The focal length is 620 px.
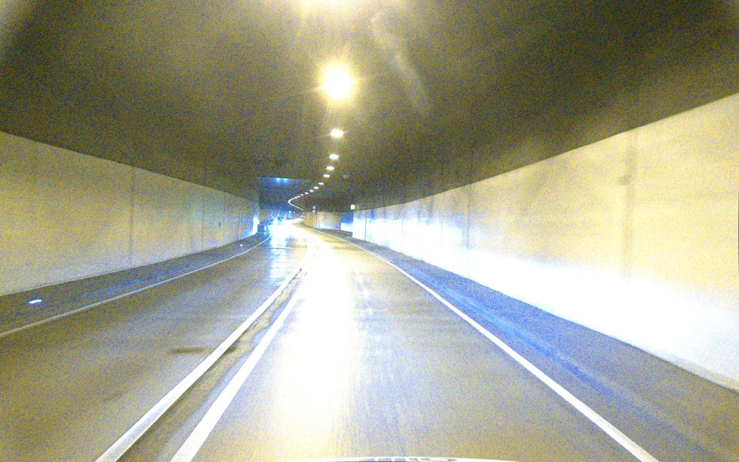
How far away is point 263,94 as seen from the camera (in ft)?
55.8

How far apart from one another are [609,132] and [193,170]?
755 inches

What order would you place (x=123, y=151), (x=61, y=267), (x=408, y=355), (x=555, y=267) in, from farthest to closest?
(x=123, y=151) → (x=61, y=267) → (x=555, y=267) → (x=408, y=355)

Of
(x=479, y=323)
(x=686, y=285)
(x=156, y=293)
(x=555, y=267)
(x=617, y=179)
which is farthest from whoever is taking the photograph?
(x=156, y=293)

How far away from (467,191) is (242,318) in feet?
32.7

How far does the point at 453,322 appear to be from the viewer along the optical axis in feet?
32.4

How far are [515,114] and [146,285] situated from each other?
9.68 m

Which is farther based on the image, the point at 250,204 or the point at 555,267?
the point at 250,204

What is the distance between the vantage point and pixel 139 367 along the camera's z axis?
692 centimetres

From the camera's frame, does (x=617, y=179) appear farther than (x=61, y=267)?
No

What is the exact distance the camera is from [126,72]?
578 inches

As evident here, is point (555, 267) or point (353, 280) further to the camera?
point (353, 280)

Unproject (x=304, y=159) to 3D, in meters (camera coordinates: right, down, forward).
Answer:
(-3.98, -3.65, 34.92)

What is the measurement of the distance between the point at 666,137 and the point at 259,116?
50.8 ft

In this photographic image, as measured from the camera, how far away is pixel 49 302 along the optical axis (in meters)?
11.2

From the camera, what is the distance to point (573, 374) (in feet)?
21.4

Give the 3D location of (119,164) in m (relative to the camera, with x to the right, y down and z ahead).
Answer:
(-6.70, -1.57, 16.24)

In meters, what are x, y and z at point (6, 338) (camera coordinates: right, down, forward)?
(-5.15, 1.48, 8.67)

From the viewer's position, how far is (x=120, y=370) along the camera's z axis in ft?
22.0

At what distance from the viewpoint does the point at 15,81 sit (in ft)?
35.9

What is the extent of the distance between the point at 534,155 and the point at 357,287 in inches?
217

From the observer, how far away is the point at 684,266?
22.2 feet

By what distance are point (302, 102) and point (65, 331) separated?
10.4 meters
